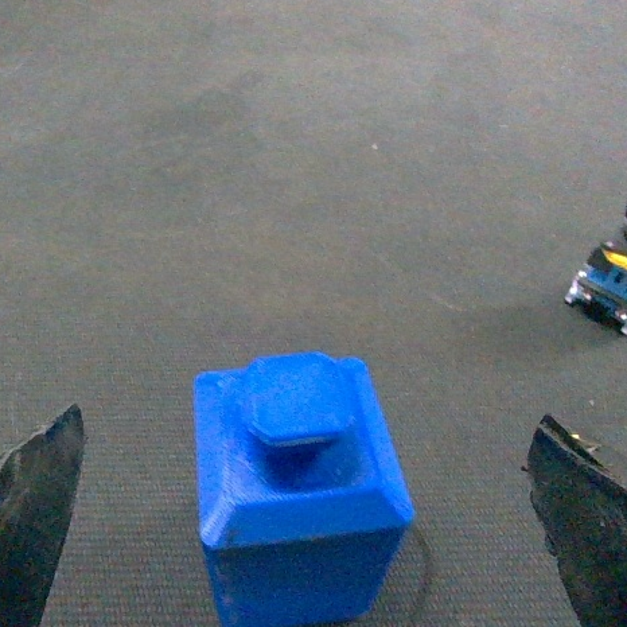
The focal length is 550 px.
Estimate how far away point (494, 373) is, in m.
0.237
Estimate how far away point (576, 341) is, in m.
0.249
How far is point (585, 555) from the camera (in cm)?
8.5
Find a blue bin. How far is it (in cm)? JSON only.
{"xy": [306, 505], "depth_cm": 11.2}
